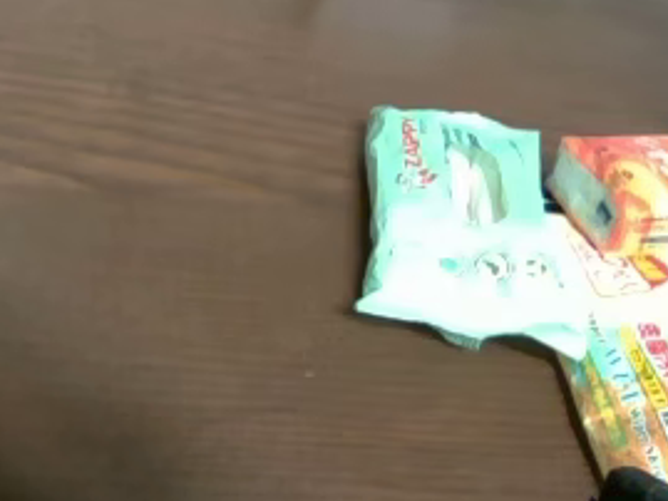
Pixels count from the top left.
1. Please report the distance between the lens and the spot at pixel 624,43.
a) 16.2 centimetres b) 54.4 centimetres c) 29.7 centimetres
b)
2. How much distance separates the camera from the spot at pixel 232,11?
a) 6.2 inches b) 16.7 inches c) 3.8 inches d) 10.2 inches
b)
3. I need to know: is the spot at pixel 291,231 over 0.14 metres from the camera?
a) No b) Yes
b)
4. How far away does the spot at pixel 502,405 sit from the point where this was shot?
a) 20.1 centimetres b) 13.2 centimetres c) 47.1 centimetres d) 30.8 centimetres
d)
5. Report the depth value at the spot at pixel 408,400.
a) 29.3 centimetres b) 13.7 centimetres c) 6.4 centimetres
a)
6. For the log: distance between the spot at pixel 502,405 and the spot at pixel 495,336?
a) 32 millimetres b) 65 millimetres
a)
